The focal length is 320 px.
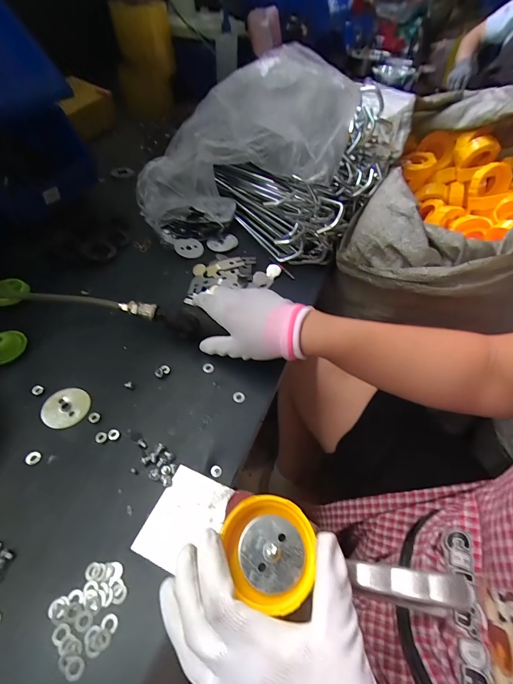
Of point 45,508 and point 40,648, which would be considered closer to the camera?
point 40,648

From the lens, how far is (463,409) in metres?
0.338

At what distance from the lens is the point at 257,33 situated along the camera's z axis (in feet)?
4.546

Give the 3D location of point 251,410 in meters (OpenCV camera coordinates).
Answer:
(-0.006, 0.074, 0.344)

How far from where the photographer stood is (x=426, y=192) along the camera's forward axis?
2.095 ft

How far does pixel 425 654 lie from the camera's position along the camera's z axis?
265 millimetres

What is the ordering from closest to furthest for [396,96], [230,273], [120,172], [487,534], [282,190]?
[487,534]
[230,273]
[282,190]
[120,172]
[396,96]

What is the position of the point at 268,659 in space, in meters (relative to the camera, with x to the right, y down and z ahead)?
(0.007, 0.177, 0.176)

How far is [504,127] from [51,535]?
868 millimetres

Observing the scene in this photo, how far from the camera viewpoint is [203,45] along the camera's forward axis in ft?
3.412

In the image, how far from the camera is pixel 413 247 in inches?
15.56

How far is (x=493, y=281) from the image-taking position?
0.377 m

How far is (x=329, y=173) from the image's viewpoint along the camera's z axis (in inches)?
19.56

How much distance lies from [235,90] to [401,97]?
4.351 ft

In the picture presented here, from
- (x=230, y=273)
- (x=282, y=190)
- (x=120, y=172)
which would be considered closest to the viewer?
(x=230, y=273)

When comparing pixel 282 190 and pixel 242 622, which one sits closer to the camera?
pixel 242 622

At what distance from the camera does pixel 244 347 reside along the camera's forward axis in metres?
0.347

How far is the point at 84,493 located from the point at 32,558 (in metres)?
0.055

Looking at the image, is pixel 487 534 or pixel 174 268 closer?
pixel 487 534

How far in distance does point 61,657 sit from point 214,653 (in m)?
0.120

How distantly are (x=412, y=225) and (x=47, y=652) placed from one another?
0.530 meters

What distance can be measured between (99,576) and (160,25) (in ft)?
4.404

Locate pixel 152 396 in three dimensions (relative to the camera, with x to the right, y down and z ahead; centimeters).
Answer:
(-11.6, 6.1, 35.4)
